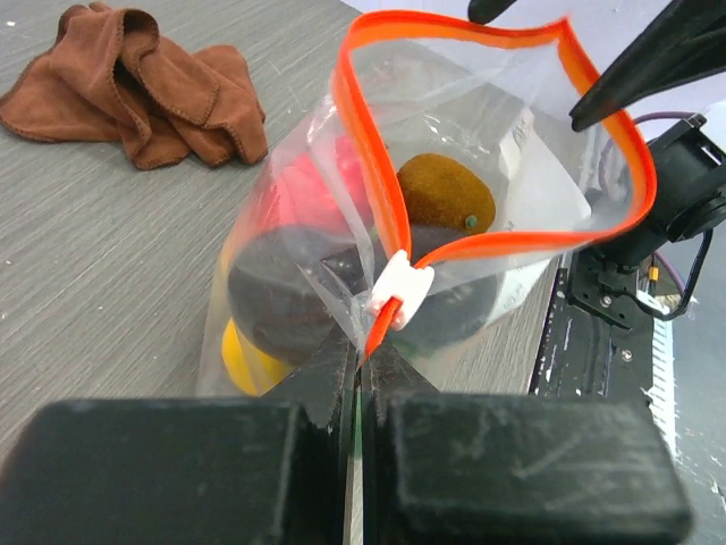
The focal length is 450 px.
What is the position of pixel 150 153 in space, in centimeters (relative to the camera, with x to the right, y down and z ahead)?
(-18.3, -10.3, 37.8)

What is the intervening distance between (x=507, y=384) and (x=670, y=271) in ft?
0.969

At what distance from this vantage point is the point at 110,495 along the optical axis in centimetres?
3.0

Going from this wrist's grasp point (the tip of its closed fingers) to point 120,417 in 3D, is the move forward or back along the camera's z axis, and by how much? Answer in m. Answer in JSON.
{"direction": "back", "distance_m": 0.116}

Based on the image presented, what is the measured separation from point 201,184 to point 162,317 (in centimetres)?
13.4

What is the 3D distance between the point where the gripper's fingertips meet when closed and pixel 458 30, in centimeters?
13.0

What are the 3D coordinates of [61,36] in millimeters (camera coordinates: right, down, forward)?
(-295, -232, 430)

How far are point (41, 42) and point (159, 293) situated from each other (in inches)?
12.60

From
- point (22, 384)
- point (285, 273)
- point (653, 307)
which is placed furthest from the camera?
point (653, 307)

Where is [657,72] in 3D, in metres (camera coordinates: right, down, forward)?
(0.100, -0.069, 0.150)

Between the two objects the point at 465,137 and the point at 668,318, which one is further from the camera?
the point at 668,318

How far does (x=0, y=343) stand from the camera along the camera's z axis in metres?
0.271

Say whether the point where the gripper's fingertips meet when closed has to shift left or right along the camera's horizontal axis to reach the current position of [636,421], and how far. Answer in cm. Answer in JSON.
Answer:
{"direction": "right", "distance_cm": 2.3}

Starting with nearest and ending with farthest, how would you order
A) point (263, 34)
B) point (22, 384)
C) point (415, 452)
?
point (415, 452)
point (22, 384)
point (263, 34)

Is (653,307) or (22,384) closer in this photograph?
(22,384)

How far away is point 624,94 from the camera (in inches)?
5.94

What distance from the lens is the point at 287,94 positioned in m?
0.500

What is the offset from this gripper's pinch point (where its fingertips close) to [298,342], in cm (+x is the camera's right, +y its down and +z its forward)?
(-2.2, 0.9, 2.0)

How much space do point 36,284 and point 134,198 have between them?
9.9 cm

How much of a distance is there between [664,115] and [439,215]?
0.400 metres

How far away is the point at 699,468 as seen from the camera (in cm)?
36.2

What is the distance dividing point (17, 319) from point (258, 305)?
0.205 metres

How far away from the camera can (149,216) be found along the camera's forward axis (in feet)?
1.163

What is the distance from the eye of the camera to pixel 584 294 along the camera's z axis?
44.0 centimetres

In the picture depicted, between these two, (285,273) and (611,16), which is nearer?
(285,273)

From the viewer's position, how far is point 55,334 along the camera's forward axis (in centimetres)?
28.3

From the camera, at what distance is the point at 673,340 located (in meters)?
0.445
